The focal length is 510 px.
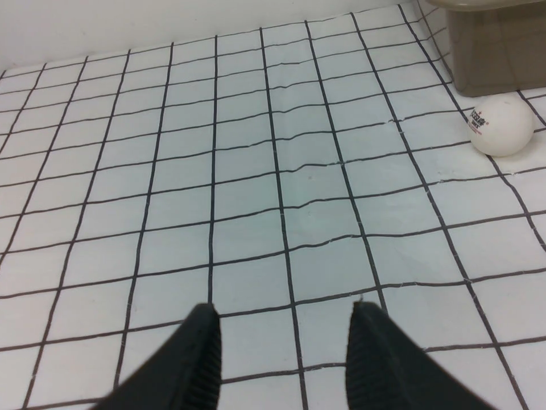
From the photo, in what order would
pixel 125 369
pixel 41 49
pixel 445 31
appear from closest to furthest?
pixel 125 369, pixel 445 31, pixel 41 49

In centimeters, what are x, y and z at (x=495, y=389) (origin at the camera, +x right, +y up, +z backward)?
(10.2, -8.5, -23.5)

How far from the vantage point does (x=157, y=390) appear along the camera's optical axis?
0.078 metres

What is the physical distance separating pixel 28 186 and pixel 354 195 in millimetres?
260

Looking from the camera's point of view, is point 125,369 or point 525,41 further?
point 525,41

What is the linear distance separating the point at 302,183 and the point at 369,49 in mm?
195

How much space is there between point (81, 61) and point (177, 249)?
0.340 m

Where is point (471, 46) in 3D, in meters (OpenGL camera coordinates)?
(0.139, 0.111, -0.363)

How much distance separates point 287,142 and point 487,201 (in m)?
0.154

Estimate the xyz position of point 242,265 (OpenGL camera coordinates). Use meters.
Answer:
(-0.019, -0.037, -0.315)

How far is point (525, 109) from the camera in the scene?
32.8cm

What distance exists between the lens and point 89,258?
34.2cm

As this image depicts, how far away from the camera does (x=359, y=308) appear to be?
11.2 cm

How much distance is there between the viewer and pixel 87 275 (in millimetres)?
331

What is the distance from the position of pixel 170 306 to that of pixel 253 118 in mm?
194

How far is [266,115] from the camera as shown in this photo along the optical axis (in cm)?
43.5

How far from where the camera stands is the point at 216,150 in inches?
16.09

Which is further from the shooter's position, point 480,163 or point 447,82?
point 447,82

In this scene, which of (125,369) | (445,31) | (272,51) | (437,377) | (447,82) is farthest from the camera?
(272,51)

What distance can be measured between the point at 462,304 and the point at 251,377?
0.382 ft

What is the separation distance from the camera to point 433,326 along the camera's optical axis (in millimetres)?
263

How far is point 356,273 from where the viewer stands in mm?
296

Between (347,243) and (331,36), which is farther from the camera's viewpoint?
(331,36)
